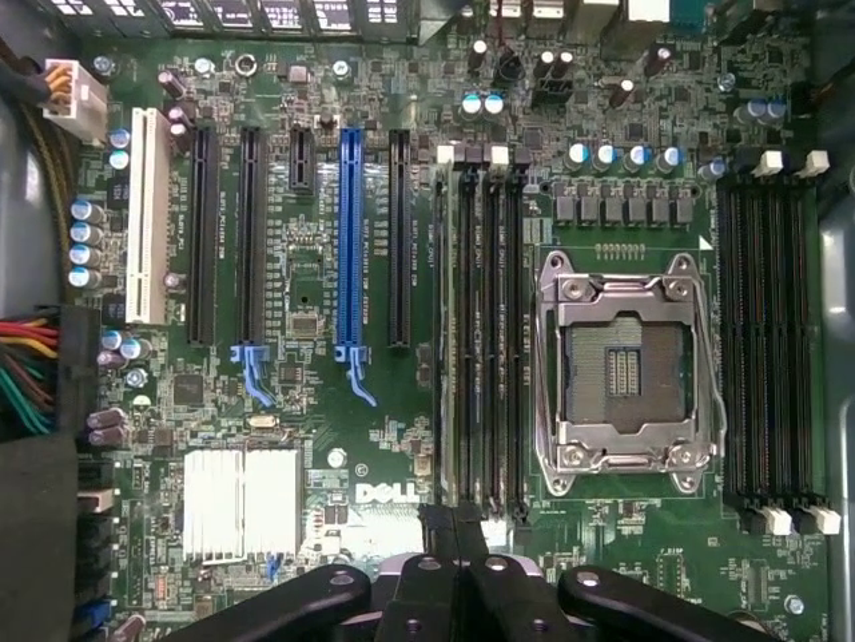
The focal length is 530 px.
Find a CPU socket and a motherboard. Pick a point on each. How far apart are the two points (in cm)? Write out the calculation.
CPU socket: pixel (628, 400), depth ≈ 22.2 cm
Motherboard: pixel (490, 266), depth ≈ 22.3 cm
Offset across the image ≈ 8.1 cm
Depth offset = 22.3 - 22.2 = 0.1 cm
Straight-line distance = √(offset across the image² + depth offset²) = √(8.1² + 0.1²) = 8.1 cm
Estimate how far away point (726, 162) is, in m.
0.232
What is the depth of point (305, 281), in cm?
22.1
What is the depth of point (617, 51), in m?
0.226
